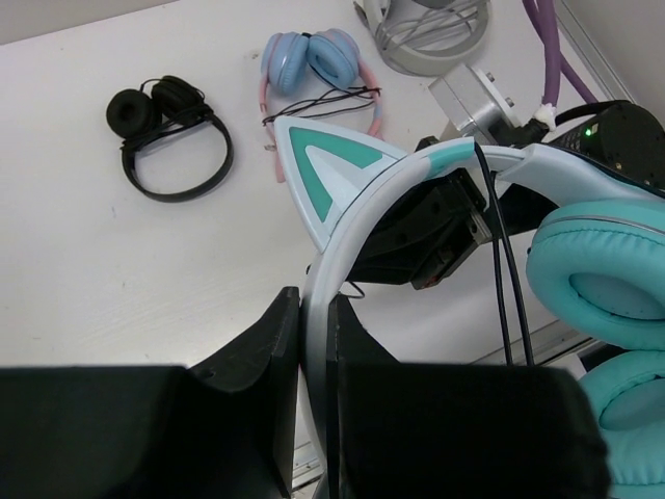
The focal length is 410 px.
table visible?
=> Yes
What distance is the surface at (248,114) from the camera at in inches?
=> 24.0 inches
Please determine how far apart the surface at (72,253) and the surface at (2,116) are. (in inches)
=> 9.3 inches
